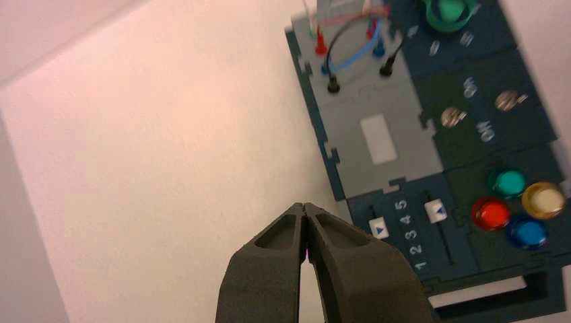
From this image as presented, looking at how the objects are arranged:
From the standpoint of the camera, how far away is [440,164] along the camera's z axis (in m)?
0.272

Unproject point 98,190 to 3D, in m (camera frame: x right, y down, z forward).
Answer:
(-0.275, 0.039, 0.428)

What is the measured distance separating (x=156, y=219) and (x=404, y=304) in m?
0.404

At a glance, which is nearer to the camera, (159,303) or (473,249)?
(473,249)

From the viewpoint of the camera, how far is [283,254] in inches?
3.32

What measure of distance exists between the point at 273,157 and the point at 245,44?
0.543ft

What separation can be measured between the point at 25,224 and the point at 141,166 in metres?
0.209

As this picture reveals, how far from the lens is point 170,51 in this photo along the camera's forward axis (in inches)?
16.82

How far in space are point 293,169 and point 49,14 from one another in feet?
1.448

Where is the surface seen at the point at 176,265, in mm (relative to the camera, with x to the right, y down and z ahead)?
(-150, 141, 402)

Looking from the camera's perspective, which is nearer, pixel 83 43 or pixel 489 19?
pixel 489 19

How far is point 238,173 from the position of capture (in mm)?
398

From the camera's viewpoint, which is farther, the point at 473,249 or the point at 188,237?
the point at 188,237

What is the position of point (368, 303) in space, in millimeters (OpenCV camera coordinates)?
(20, 33, 69)

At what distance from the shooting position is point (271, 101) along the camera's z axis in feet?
1.310

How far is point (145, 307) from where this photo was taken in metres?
0.405

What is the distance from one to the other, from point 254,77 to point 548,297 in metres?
0.396

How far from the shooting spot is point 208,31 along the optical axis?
421 mm

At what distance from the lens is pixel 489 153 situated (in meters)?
0.267

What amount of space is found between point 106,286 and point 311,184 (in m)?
0.329

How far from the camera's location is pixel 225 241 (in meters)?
0.394
